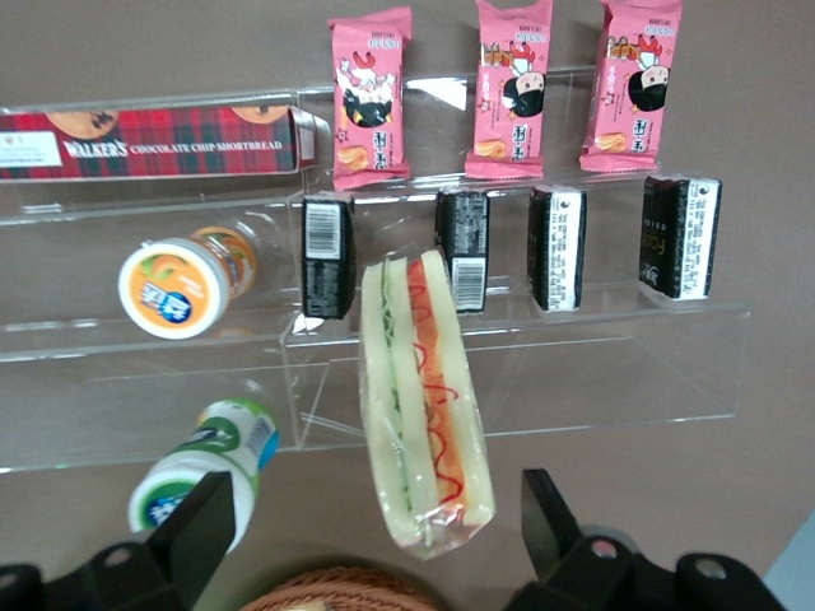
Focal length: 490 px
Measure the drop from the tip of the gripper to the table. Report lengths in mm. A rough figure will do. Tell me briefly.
The tips are 298 mm up.
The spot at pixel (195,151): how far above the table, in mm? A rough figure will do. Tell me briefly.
Its height is 110 mm.
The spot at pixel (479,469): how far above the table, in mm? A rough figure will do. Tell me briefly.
Its height is 238 mm.
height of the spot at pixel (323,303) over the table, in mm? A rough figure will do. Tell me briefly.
It's 141 mm up.
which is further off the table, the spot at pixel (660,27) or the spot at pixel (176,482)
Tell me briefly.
The spot at pixel (176,482) is higher.
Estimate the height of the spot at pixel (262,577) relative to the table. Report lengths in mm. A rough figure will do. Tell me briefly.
It's 0 mm up.
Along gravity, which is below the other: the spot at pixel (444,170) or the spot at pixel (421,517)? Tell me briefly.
It's the spot at pixel (444,170).
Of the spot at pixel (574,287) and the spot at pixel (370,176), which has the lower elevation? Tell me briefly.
The spot at pixel (370,176) is lower.
